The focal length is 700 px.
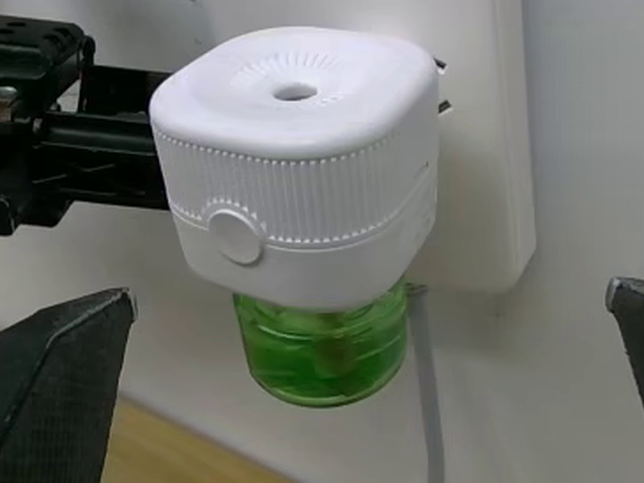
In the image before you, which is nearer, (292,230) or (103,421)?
(103,421)

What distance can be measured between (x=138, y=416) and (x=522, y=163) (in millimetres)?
300

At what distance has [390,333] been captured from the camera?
179mm

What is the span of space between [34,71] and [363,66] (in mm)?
98

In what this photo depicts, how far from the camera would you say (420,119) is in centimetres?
14.6

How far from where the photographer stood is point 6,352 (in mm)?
75

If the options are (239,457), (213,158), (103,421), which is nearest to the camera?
(103,421)

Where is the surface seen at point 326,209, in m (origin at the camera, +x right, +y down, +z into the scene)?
(0.001, -0.006, 0.132)

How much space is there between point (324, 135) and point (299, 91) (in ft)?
0.084

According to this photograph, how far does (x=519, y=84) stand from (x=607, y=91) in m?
0.035

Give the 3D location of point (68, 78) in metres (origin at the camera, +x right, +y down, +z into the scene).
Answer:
(-0.077, -0.049, 0.208)

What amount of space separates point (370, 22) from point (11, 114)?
100mm

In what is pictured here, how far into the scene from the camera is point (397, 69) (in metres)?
0.149

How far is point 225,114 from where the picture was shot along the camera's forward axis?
13.5cm

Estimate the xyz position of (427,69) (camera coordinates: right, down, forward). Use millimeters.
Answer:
(23, -37, 150)

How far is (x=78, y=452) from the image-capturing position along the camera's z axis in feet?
0.268

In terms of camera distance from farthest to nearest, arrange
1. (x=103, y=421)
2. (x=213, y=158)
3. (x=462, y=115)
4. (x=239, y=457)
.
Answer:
(x=239, y=457) > (x=462, y=115) > (x=213, y=158) > (x=103, y=421)

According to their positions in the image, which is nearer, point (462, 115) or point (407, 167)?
point (407, 167)

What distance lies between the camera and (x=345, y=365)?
17.3 centimetres

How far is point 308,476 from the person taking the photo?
378 mm

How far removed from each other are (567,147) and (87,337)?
0.555 feet

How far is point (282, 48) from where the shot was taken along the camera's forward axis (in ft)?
0.531
